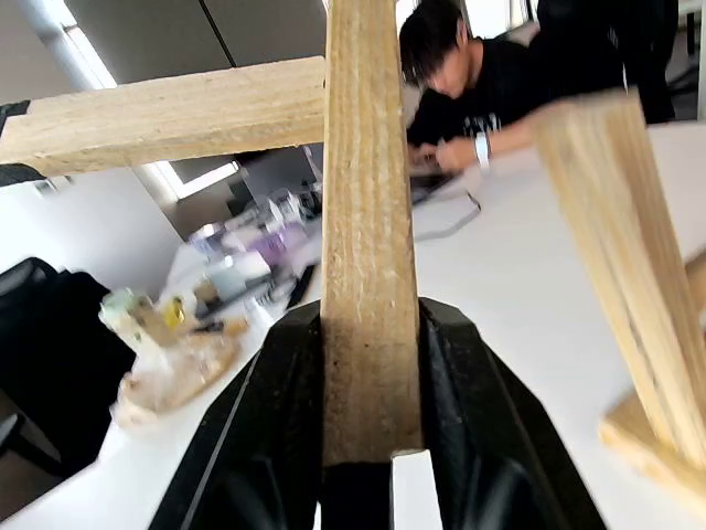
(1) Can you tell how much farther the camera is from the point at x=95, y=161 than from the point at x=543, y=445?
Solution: 0.065 metres
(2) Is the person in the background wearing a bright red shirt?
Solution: No, it's black.
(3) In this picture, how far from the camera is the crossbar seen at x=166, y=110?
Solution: 0.118 metres
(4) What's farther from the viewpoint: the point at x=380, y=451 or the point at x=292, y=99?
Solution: the point at x=292, y=99
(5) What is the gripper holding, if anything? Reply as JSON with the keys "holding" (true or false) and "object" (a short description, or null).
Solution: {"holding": true, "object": "wooden bar"}
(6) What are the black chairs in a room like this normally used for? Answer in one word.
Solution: Sitting
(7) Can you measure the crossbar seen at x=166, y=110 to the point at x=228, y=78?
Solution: 0.025 metres
